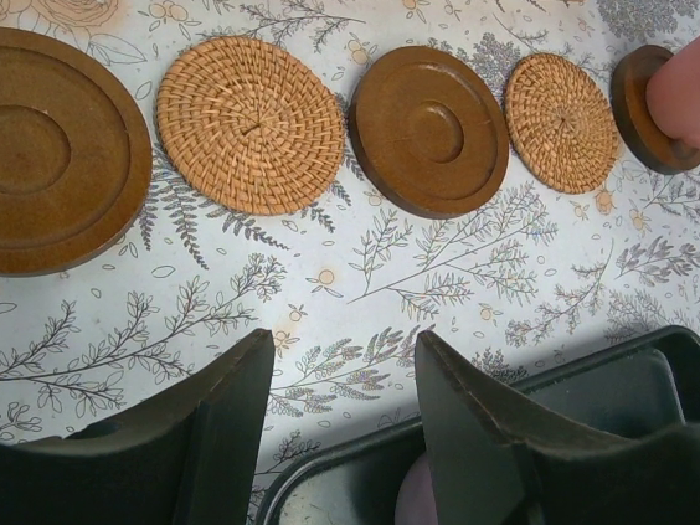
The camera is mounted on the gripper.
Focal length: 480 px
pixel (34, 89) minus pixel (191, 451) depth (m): 0.137
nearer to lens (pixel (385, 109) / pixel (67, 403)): pixel (67, 403)
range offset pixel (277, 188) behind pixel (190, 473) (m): 0.180
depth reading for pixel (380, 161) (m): 0.279
